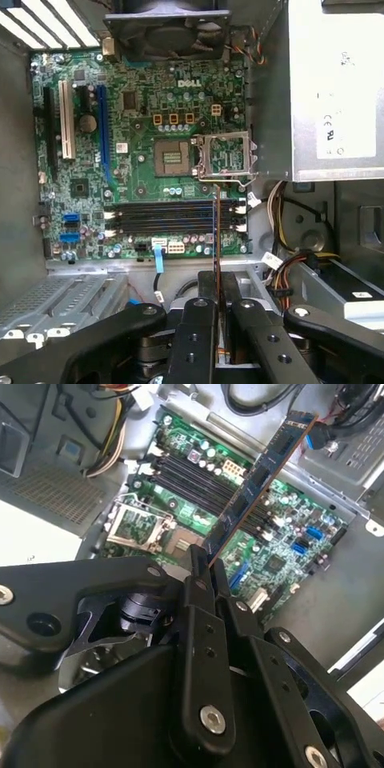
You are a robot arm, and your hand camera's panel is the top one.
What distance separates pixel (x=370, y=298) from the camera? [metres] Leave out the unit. 0.238
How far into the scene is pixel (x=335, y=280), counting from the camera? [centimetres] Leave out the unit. 28.2
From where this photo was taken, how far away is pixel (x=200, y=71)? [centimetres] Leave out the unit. 36.2
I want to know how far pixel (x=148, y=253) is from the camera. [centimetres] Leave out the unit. 37.8
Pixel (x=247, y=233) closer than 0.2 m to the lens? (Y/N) N
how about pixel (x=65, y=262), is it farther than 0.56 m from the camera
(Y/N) N
